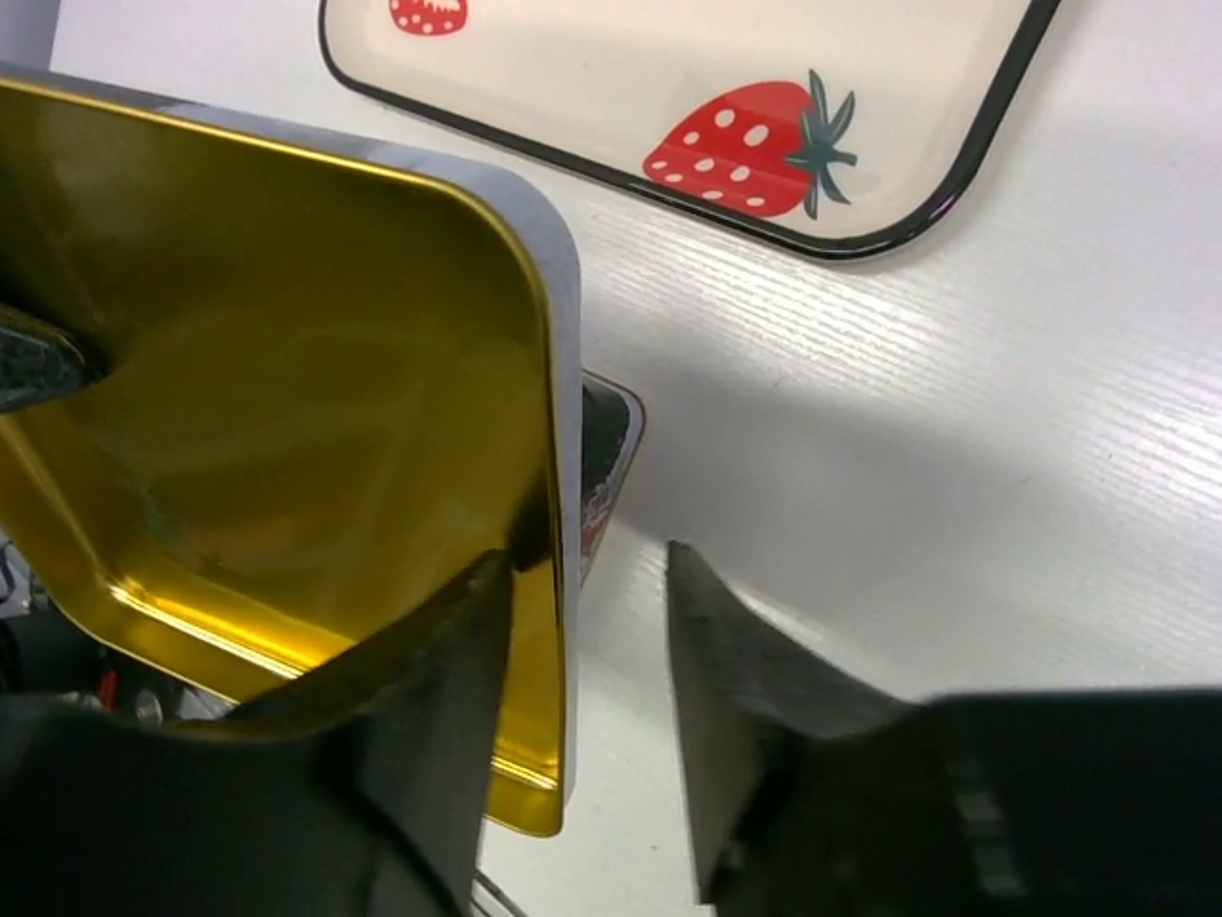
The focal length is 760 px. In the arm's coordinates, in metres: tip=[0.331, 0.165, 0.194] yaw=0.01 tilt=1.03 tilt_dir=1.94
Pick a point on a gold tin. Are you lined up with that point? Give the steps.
Gold tin: at (316, 428)
Spot straight below the gripper: (588, 561)
Offset right in the picture ≈ -0.061 m
Offset up in the picture ≈ 0.029 m
Picture right, in the arm's axes = (cos(yaw), sin(yaw)) = (cos(0.01), sin(0.01)) = (1.000, 0.010)
Picture up, in the arm's axes = (-sin(yaw), cos(yaw)) = (-0.010, 1.000)
Move = offset right × picture right + offset up × picture up = -0.061 × (1.000, 0.010) + 0.029 × (-0.010, 1.000) = (-0.061, 0.028) m
Goal = tip + move = (0.331, 0.165) + (-0.061, 0.028) = (0.270, 0.193) m
Length of the move = √((-0.061)² + 0.028²) = 0.067 m
Lined up (within 0.02 m)? 0.067 ≥ 0.02, so no
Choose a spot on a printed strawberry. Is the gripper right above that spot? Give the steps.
Printed strawberry: at (753, 151)
Spot straight below the gripper: (588, 561)
Offset right in the picture ≈ -0.018 m, ignoring height (the point only appears right of the landing spot because of the viewpoint)
Offset up in the picture ≈ 0.150 m
Picture right, in the arm's axes = (cos(yaw), sin(yaw)) = (cos(0.01), sin(0.01)) = (1.000, 0.010)
Picture up, in the arm's axes = (-sin(yaw), cos(yaw)) = (-0.010, 1.000)
Move = offset right × picture right + offset up × picture up = -0.018 × (1.000, 0.010) + 0.150 × (-0.010, 1.000) = (-0.019, 0.150) m
Goal = tip + move = (0.331, 0.165) + (-0.019, 0.150) = (0.312, 0.315) m
Length of the move = √((-0.019)² + 0.150²) = 0.151 m
Lined up (within 0.02 m)? 0.151 ≥ 0.02, so no
